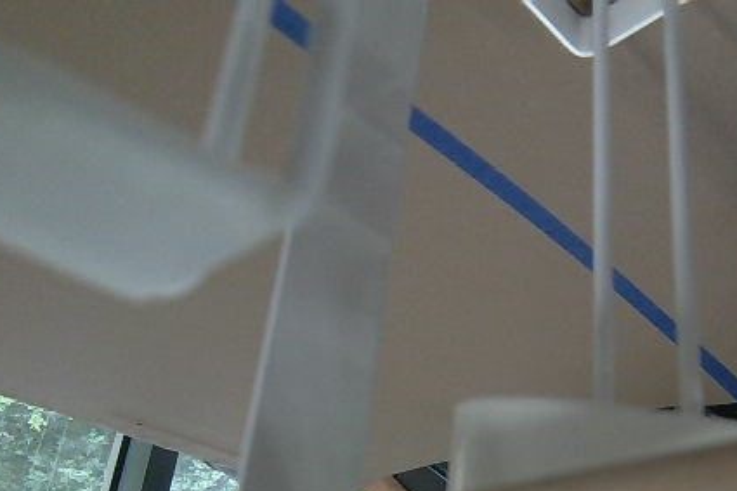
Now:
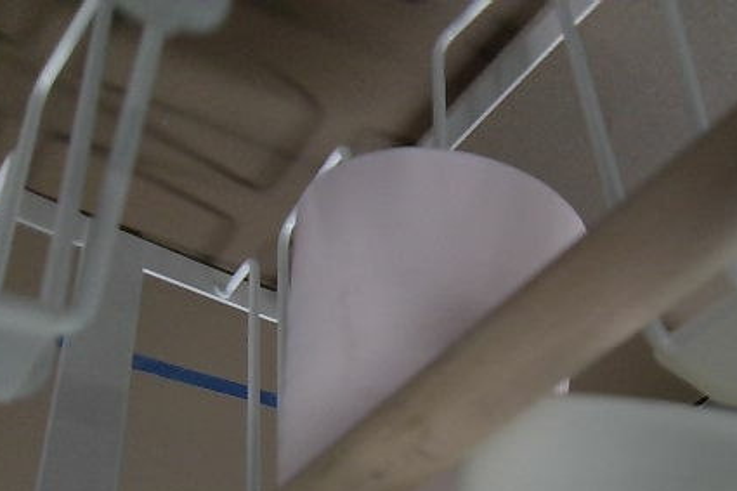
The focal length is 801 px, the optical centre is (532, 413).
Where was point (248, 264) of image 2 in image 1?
out of view
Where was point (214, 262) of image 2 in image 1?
out of view
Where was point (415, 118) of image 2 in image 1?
out of view
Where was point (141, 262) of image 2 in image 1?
out of view
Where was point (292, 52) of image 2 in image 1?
out of view
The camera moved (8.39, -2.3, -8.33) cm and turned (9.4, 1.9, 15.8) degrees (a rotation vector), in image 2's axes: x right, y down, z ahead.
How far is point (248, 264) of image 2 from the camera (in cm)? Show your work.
Same point in image 1: out of view, so can't triangulate
Depth by eye ≈ 30.4 cm
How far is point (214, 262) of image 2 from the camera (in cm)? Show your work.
Same point in image 1: out of view, so can't triangulate
Depth by eye ≈ 30.5 cm
